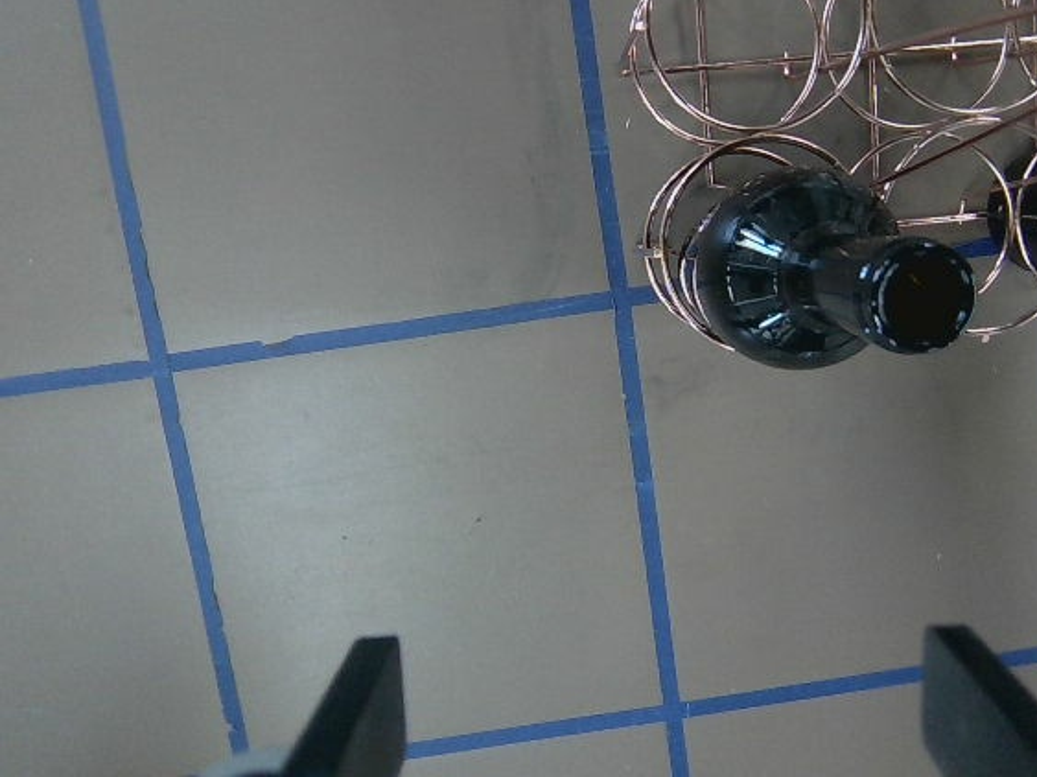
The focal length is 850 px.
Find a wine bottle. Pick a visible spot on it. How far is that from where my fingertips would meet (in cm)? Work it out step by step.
Where the fingertips would meet: at (658, 649), depth ≈ 16.0 cm
Wine bottle: at (803, 275), depth ≈ 25.8 cm
Ahead = object depth - fingertip depth = 25.8 - 16.0 = 9.8 cm
Right of the fingertips ≈ 5.1 cm
Down from the fingertips ≈ -7.7 cm
Straight-line distance = √(ahead² + right² + down²) = √(9.8² + 5.1² + (-7.7)²) = 13.5 cm
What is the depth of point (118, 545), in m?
0.459
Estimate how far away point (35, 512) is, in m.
0.455
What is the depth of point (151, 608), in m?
0.465
